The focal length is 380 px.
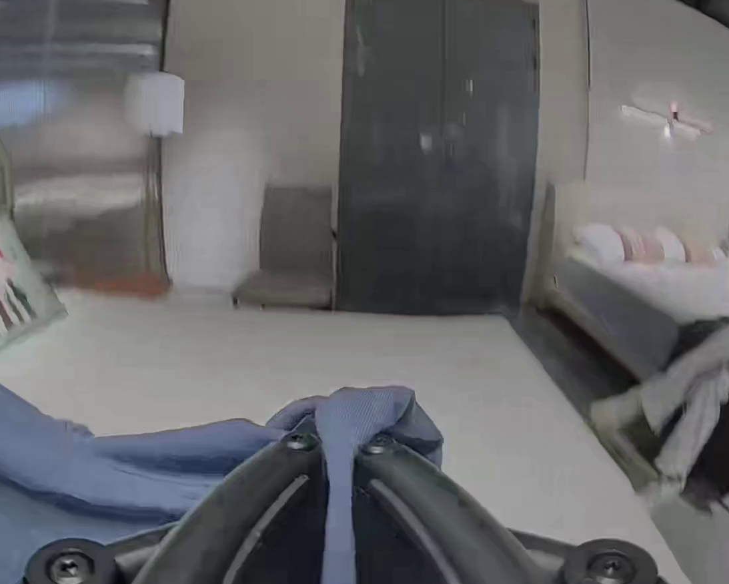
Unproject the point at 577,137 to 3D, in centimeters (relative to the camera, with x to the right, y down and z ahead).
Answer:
(166.4, -114.9, 246.1)

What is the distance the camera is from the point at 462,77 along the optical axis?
233.8 cm

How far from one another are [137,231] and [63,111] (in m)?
1.038

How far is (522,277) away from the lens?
2.859 metres

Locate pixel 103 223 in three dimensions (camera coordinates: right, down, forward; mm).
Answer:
(-1591, -384, 1920)

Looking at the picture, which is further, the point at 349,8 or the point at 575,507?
the point at 349,8

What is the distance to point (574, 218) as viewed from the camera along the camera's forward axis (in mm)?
2428

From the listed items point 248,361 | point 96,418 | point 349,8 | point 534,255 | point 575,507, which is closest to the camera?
point 575,507

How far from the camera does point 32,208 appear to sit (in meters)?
1.315

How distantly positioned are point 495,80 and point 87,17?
2.713 m

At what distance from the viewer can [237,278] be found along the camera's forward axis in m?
2.756

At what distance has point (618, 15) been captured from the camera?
2.069m

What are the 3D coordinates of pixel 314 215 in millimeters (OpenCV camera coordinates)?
(-256, -391, 1897)

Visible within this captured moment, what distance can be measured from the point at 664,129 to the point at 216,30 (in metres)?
3.732

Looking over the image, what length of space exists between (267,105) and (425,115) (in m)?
1.120

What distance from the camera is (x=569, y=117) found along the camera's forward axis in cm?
241.4

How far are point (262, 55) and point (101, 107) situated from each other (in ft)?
3.867

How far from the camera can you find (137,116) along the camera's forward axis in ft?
5.522

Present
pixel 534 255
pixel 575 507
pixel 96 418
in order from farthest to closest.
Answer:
pixel 534 255
pixel 96 418
pixel 575 507

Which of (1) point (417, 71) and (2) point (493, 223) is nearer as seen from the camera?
(1) point (417, 71)

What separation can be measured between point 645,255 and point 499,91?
154.7cm

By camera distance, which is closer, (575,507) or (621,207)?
(575,507)

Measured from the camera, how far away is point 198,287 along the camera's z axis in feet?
9.078
